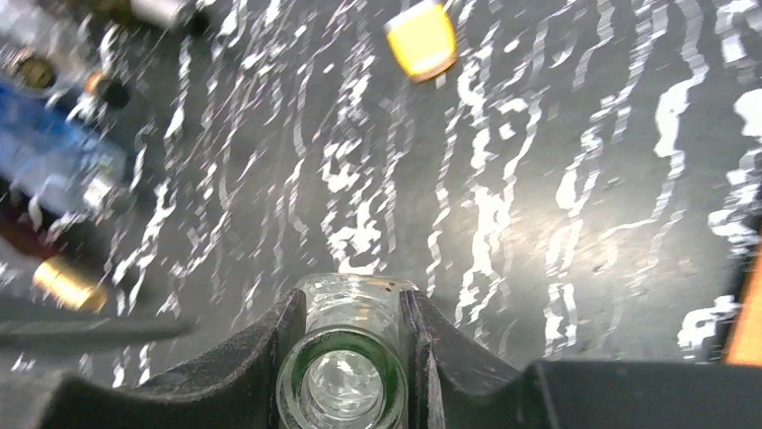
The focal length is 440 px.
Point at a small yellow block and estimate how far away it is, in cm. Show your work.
Pixel: (421, 36)
Edges: (395, 55), (452, 26)
Size in the image = sqrt((452 - 395)**2 + (55 - 26)**2) = 64 px
Actual size ~ 4.9 cm
Depth = focal length * actual size / size in the image = 440 * 4.9 / 64 = 33.7 cm
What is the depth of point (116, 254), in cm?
45.1
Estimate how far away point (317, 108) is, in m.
0.391
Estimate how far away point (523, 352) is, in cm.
32.7
